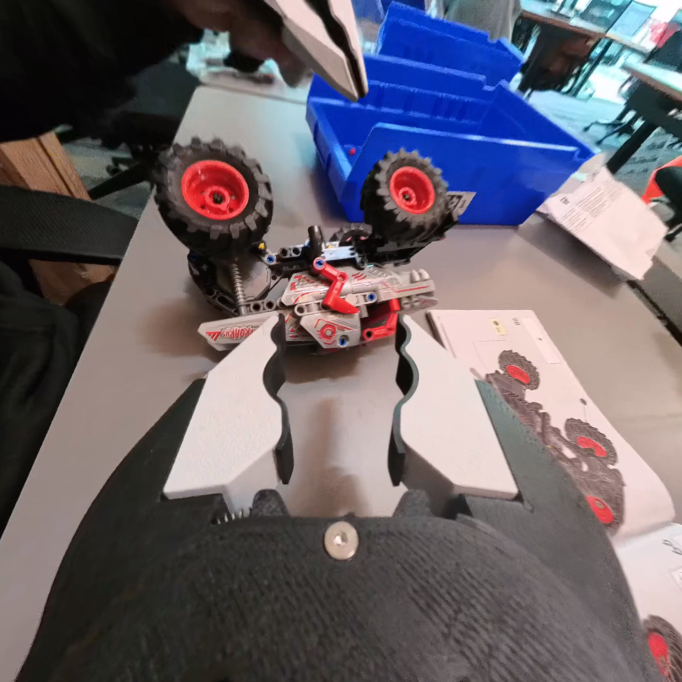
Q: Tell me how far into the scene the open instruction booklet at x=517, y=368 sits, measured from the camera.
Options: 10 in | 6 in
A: 10 in
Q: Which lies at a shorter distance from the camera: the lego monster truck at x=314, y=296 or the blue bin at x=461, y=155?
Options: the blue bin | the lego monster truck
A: the lego monster truck
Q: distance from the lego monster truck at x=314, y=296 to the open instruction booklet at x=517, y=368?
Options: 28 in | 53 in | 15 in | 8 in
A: 8 in
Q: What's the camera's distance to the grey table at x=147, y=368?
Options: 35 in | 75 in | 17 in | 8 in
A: 8 in
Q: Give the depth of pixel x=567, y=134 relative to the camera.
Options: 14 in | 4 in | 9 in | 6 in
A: 14 in
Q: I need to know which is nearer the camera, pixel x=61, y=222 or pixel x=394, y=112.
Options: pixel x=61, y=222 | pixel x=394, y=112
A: pixel x=61, y=222
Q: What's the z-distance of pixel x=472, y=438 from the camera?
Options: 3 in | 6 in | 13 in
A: 3 in
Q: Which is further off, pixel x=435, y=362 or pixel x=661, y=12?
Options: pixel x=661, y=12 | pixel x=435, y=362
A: pixel x=661, y=12
